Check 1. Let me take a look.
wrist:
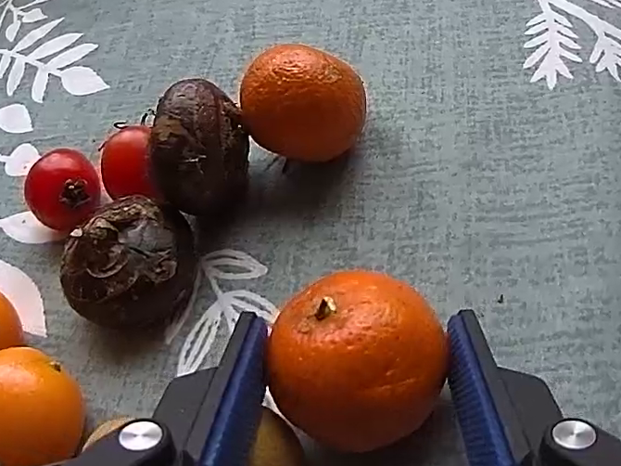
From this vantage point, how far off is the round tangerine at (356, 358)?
Around 0.105 m.
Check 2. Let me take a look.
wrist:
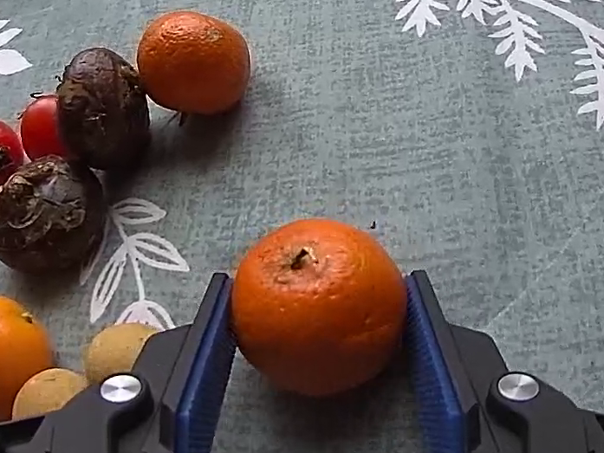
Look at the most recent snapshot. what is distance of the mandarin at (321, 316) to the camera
The depth is 0.103 m.
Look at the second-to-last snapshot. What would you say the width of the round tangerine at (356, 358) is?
0.038 m, roughly.
